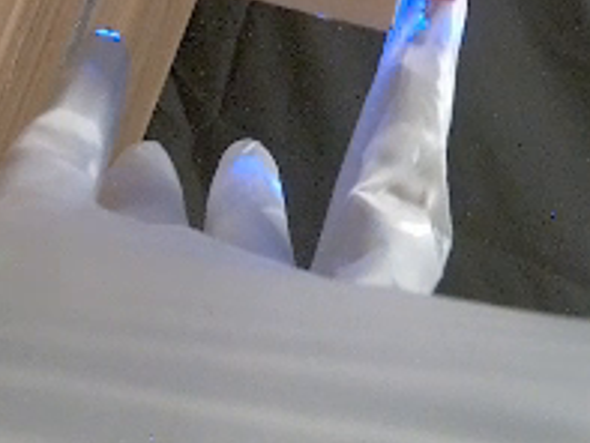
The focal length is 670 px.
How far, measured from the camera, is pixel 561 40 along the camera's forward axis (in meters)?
0.682

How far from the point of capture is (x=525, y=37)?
682 mm

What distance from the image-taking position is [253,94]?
67.5 centimetres

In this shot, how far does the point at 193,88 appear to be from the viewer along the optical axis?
676 mm

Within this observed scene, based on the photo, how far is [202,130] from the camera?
0.681 m

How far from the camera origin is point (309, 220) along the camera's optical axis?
0.688 meters

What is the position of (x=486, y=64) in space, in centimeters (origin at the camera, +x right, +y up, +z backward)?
(20.2, 15.4, -68.5)

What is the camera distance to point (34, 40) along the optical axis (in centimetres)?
37.0

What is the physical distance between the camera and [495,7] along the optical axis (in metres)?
0.679

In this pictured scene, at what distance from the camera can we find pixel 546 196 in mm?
700
